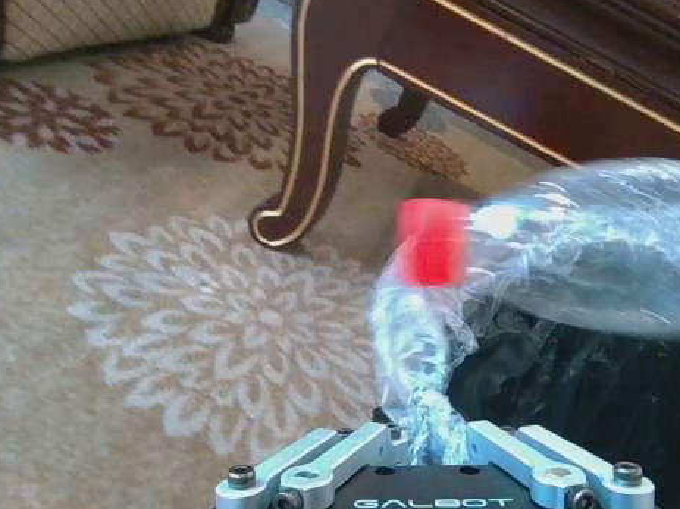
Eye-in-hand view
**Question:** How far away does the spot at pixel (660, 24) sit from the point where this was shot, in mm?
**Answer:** 570 mm.

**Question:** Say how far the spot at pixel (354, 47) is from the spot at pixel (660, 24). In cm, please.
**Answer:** 33.8 cm.

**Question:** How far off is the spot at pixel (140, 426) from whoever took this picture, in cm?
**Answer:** 55.8 cm.

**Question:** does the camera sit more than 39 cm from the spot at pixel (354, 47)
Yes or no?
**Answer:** Yes.

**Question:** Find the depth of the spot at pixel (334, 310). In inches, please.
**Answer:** 32.0 in.

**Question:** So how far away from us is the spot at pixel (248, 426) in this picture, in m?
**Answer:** 0.602 m.

